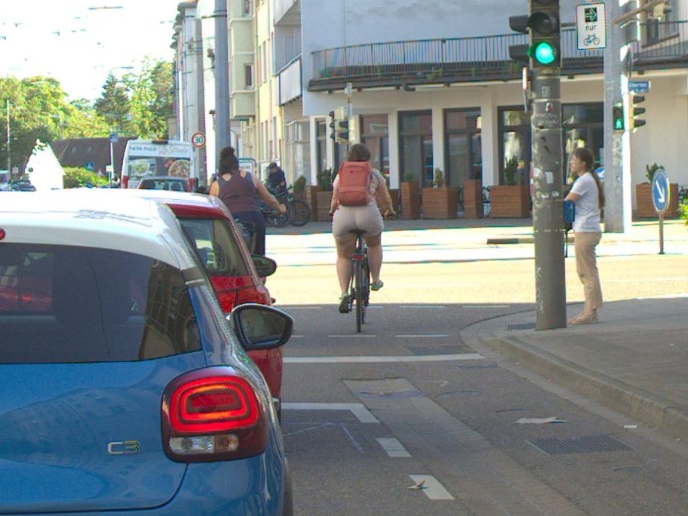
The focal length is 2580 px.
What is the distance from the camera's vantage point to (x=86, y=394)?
620cm

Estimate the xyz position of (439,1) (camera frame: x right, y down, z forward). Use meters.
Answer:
(2.74, -7.27, 73.89)

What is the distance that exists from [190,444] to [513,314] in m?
20.4

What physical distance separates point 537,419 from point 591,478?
3211 mm

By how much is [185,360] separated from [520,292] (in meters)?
24.4

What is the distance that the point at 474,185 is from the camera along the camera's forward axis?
6761 centimetres

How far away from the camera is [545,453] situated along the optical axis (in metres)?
14.5

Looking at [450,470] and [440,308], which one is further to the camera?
[440,308]

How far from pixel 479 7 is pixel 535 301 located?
45.6 m

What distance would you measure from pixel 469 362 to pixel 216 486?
14.9 metres

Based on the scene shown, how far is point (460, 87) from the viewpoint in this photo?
7211cm

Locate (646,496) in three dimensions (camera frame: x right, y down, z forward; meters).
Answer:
(1.44, 1.12, 12.31)

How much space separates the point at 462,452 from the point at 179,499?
8863mm

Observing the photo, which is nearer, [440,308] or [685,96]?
[440,308]

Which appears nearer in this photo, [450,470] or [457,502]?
[457,502]

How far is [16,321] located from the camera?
6.20 meters

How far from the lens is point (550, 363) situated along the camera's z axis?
66.9 feet

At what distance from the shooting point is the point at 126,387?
6.21 metres

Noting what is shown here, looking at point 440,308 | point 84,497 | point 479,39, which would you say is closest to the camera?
point 84,497

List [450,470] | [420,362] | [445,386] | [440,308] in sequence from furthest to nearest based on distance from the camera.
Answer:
[440,308]
[420,362]
[445,386]
[450,470]

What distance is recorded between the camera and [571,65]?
6540cm

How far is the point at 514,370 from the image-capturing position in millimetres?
20252

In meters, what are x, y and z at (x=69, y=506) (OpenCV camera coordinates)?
(-0.65, 0.58, 6.09)
